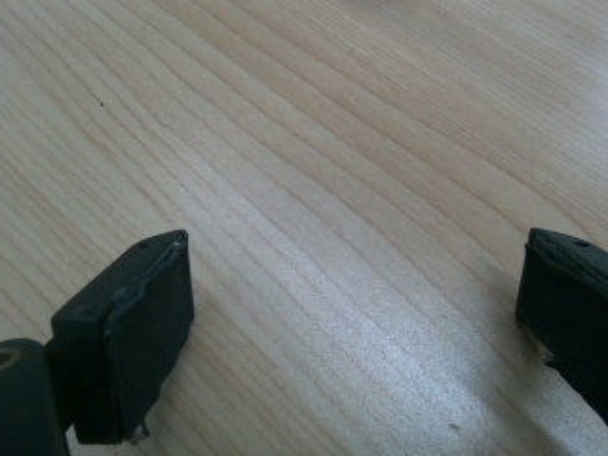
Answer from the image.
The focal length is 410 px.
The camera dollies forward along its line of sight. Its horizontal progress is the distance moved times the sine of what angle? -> around 29°
